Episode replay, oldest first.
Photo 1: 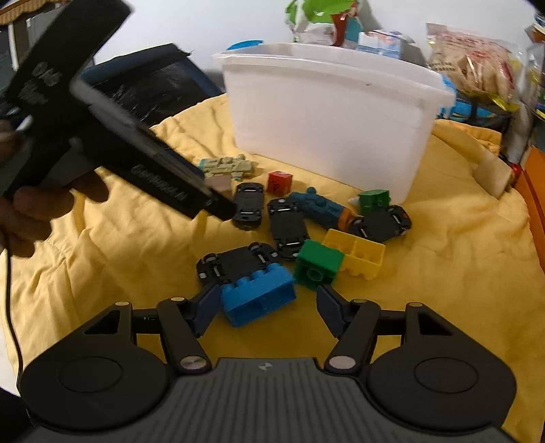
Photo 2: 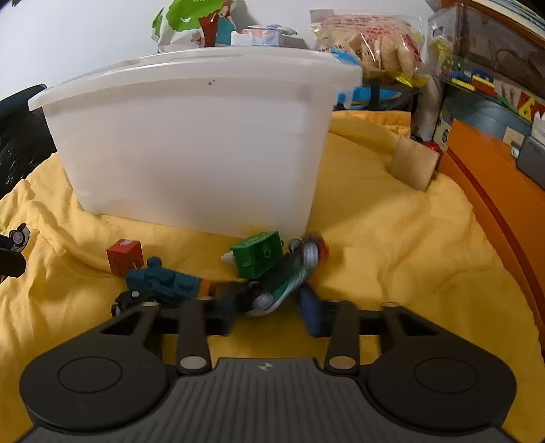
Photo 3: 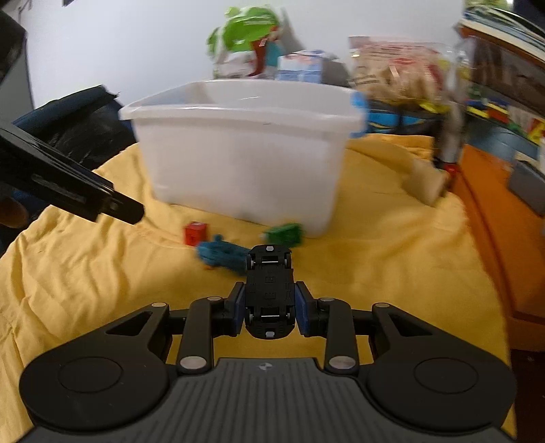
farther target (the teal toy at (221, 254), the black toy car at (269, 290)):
teal toy
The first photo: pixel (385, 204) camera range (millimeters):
244
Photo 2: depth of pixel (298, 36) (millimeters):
510
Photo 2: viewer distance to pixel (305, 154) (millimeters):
144
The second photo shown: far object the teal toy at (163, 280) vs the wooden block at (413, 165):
wooden block
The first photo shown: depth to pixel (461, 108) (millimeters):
352
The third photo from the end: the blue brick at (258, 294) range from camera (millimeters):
160
